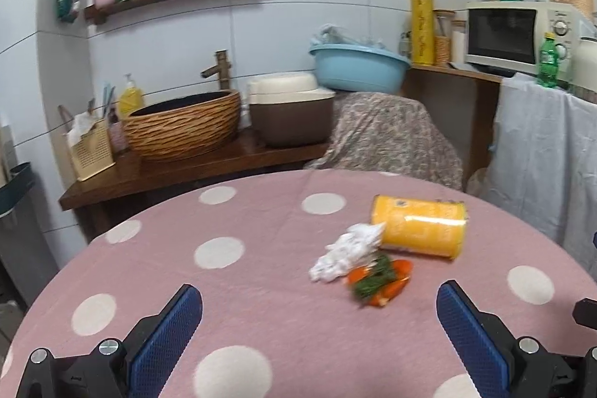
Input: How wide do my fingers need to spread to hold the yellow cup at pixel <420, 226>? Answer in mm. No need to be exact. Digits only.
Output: 60
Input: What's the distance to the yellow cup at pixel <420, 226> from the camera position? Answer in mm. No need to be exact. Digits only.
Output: 318
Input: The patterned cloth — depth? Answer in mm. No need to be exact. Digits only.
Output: 812
